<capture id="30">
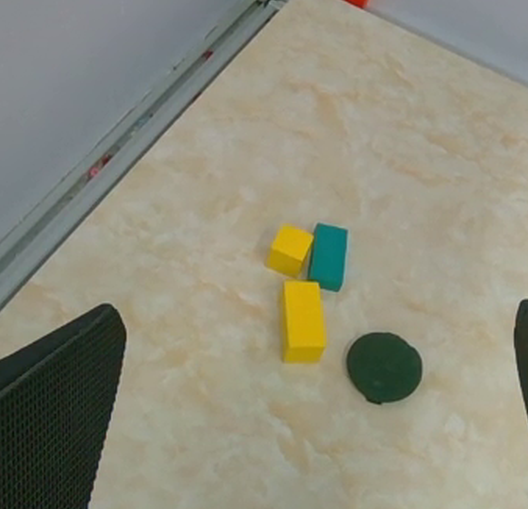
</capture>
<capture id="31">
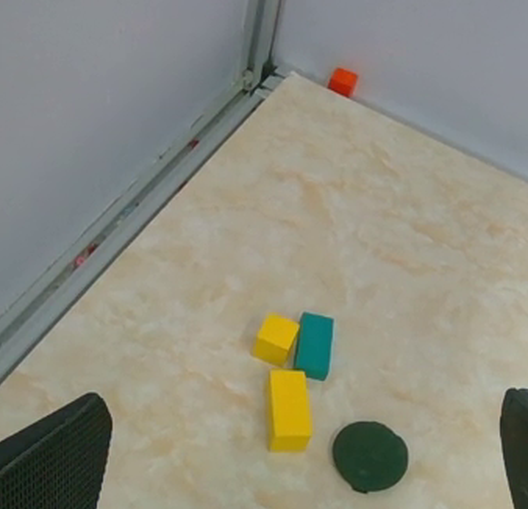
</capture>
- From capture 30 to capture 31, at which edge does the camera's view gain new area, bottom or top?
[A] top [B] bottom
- [A] top
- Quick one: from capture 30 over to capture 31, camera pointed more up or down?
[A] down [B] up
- [B] up
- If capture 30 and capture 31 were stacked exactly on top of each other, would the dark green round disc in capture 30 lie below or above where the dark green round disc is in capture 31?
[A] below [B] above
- [B] above
